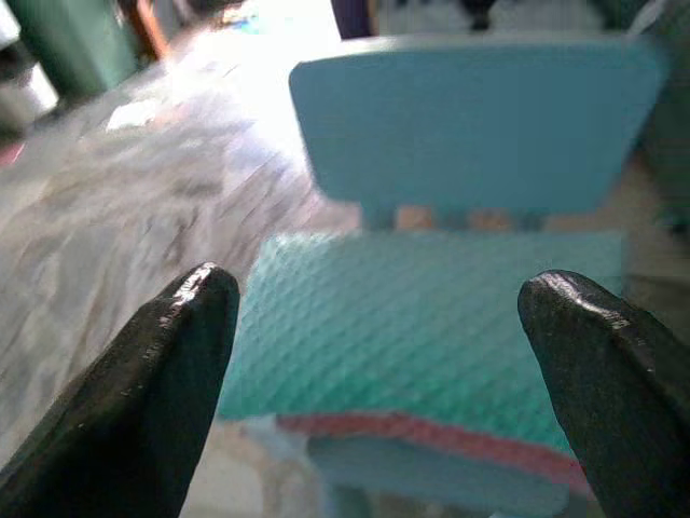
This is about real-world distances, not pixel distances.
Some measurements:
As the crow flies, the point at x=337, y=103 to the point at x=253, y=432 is 37.5 centimeters.
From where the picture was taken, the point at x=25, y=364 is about 107.0 centimeters away.
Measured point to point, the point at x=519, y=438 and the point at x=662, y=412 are 38.6 centimeters apart.
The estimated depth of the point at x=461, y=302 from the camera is 45.0 centimeters.
